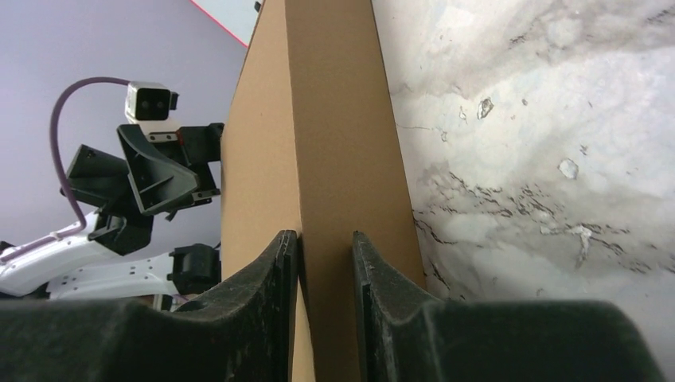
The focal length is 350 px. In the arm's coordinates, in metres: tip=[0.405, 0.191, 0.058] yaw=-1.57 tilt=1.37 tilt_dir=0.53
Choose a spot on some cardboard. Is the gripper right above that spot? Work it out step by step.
Cardboard: at (315, 177)
Where the gripper would land: (381, 236)
Error right in the image ≈ -0.003 m
Error up in the image ≈ 0.027 m
Image right, in the arm's axes = (cos(yaw), sin(yaw)) = (cos(-1.57), sin(-1.57)) = (0.001, -1.000)
Image up, in the arm's axes = (-sin(yaw), cos(yaw)) = (1.000, 0.001)
Move = error right · image right + error up · image up = -0.003 · (0.001, -1.000) + 0.027 · (1.000, 0.001) = (0.027, 0.003) m
Goal = tip + move = (0.405, 0.191) + (0.027, 0.003) = (0.432, 0.194) m
Distance to move = √(0.027² + 0.003²) = 0.027 m
Lined up (within 0.02 m)? 0.027 ≥ 0.02, so no
